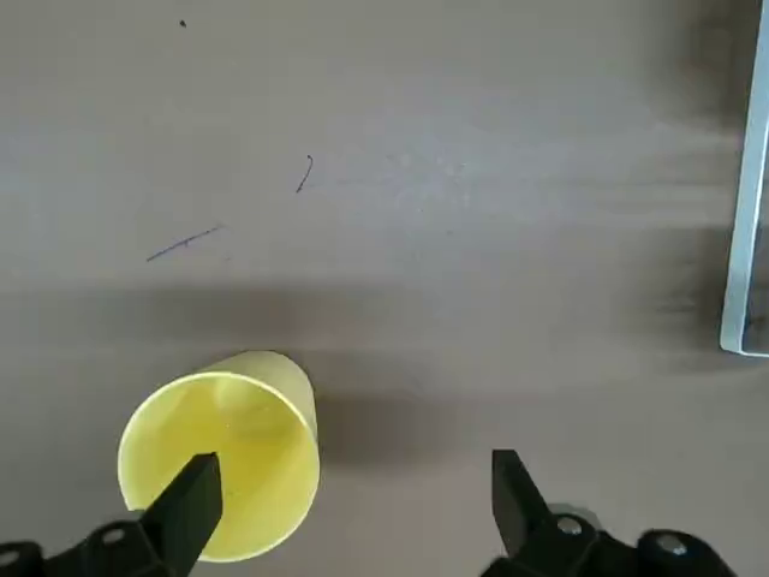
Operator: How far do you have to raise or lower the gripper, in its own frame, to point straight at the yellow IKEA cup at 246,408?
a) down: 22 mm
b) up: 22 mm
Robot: a) down: 22 mm
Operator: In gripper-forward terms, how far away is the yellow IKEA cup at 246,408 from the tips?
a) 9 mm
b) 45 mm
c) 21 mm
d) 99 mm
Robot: d) 99 mm
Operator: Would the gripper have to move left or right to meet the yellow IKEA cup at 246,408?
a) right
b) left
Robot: b) left
